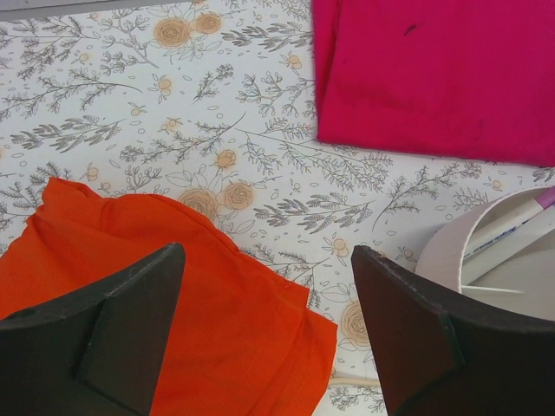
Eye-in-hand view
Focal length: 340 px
### From the wrist camera view, is the magenta cloth near (430, 77) on the gripper's left side?
[1] No [2] Yes
1

### Please say if the orange cloth near (249, 351) is on the left or right of the tool.
[1] left [2] right
1

### Compute the distance along the gripper's forward axis from the finger tips to the magenta cloth near (430, 77).
[1] 186.3 cm [2] 93.6 cm [3] 47.0 cm [4] 23.6 cm
4

